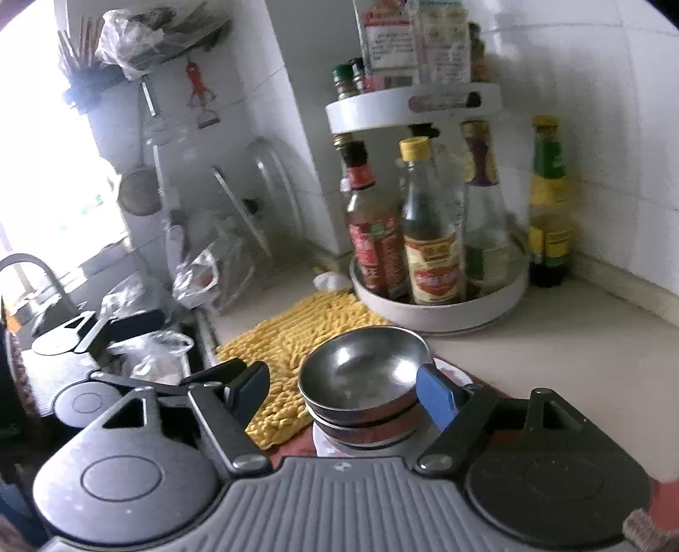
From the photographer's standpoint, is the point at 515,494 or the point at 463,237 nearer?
the point at 515,494

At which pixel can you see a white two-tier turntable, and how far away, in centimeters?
(441, 314), 38.9 centimeters

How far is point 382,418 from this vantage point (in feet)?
0.70

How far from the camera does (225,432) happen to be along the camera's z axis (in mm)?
63

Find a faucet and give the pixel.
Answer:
[55,281]

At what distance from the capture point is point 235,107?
25.03 inches

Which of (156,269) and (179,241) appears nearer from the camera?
(179,241)

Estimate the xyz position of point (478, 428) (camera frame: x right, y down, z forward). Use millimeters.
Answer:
(32, 32, 67)

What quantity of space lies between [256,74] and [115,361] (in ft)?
2.19

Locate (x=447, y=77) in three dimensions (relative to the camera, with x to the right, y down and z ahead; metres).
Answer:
(0.108, -0.226, 0.261)

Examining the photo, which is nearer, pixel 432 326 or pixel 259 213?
pixel 432 326

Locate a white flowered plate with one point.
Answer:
(452,372)

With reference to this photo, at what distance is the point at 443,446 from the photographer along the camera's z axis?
6.2 centimetres

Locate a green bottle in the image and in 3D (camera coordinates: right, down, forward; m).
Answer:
(550, 204), at (0.285, -0.126, 0.360)

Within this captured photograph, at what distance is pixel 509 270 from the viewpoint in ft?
1.31

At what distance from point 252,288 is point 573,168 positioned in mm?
645

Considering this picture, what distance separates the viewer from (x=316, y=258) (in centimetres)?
66.3

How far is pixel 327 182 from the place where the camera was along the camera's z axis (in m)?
0.53

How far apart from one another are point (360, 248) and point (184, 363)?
1.231 ft

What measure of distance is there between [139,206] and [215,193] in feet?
0.61

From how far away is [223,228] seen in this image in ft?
2.02
